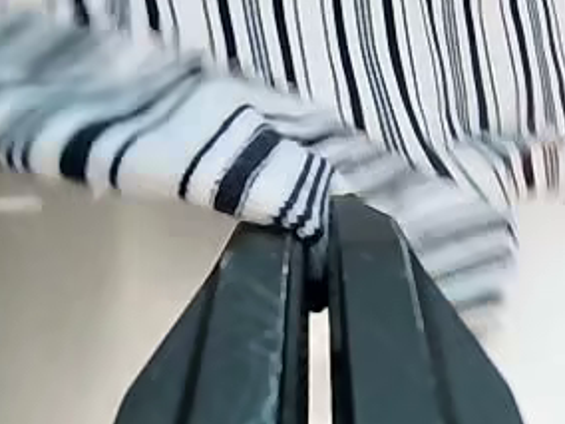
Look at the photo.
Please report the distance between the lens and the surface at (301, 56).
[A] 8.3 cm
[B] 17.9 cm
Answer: [B] 17.9 cm
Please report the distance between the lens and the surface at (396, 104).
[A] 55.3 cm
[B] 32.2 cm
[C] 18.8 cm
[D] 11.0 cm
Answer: [C] 18.8 cm
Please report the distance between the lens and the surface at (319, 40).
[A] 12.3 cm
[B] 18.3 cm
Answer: [B] 18.3 cm
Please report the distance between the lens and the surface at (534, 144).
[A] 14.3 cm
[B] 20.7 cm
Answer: [B] 20.7 cm
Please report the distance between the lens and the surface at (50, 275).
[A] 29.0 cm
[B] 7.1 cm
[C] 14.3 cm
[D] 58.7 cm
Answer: [C] 14.3 cm
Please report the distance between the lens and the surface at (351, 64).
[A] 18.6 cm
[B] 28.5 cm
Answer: [A] 18.6 cm
